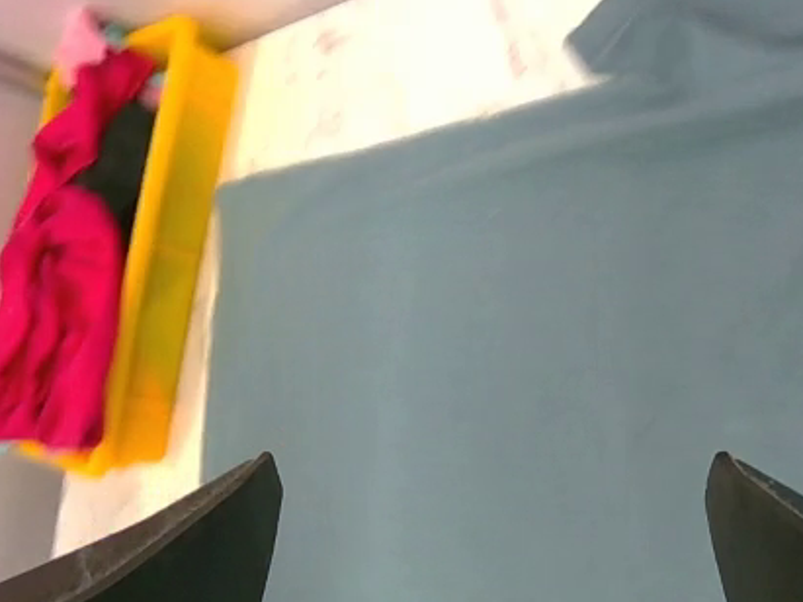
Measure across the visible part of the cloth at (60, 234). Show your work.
Real size ~ 32.0 cm
Opposite edges: (33, 439), (83, 67)
Size in pixels = sqrt((83 - 33)**2 + (439 - 67)**2) = 375 px
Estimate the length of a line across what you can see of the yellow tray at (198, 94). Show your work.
Real size ~ 35.5 cm
Opposite edges: (87, 473), (199, 40)
Size in pixels = sqrt((199 - 87)**2 + (473 - 40)**2) = 447 px
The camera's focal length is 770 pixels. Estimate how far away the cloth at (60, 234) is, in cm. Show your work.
Depth = focal length * real size / size in pixels = 770 * 32.0 / 375 = 65.7 cm
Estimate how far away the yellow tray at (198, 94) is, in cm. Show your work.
Depth = focal length * real size / size in pixels = 770 * 35.5 / 447 = 61.2 cm
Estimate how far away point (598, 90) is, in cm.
42.2
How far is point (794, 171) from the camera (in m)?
0.35
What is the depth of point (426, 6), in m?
0.52
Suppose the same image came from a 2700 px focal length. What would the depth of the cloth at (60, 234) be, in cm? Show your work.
Depth = focal length * real size / size in pixels = 2700 * 32.0 / 375 = 230.4 cm
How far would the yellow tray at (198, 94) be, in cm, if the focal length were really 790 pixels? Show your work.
Depth = focal length * real size / size in pixels = 790 * 35.5 / 447 = 62.7 cm
